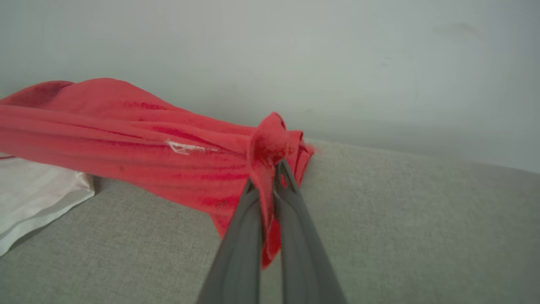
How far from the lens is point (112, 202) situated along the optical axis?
0.174 m

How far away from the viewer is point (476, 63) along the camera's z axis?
9.67 inches

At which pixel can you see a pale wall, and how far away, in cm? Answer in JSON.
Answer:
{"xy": [337, 63], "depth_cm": 27.8}

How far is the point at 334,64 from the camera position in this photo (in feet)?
0.917

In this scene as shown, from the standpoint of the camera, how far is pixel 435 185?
0.645ft

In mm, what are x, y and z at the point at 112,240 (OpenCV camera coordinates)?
(-121, 71, 154)

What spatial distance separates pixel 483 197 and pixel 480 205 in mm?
14

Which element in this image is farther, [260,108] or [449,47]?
[260,108]

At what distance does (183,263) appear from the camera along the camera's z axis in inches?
5.74

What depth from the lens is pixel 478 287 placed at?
139 mm

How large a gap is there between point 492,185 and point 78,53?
59.3 cm

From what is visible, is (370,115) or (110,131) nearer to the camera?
(110,131)

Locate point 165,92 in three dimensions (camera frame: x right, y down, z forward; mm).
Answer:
(-185, -101, 366)

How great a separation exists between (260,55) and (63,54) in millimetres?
343

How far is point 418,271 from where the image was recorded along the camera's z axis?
146 millimetres

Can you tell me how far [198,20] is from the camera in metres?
0.260

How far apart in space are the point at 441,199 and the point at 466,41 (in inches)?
7.58
